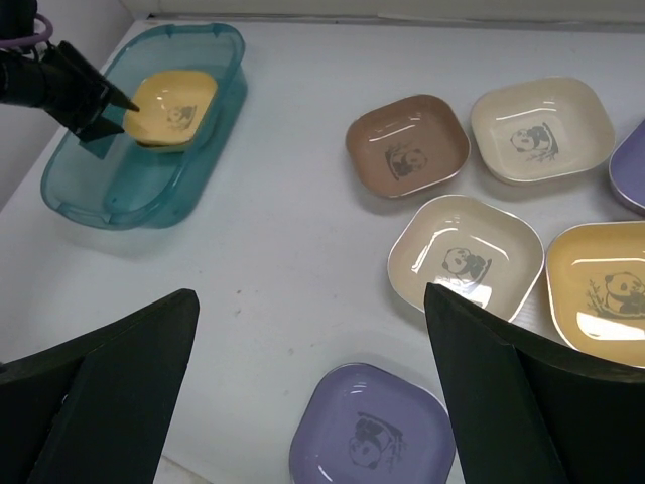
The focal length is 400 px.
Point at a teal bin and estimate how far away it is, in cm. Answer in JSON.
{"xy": [108, 184], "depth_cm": 66.1}
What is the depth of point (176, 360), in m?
0.127
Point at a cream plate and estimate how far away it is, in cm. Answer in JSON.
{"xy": [460, 244], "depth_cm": 46.4}
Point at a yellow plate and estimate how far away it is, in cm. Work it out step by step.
Location: (173, 98)
Endpoints: (148, 145), (186, 70)
Size in pixels = sqrt((186 - 148)**2 + (145 - 70)**2) = 84 px
Actual size ~ 14.1 cm
Depth = focal length * actual size / size in pixels = 400 * 14.1 / 84 = 67.1 cm
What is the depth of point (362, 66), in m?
0.624
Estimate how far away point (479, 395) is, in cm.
9.8
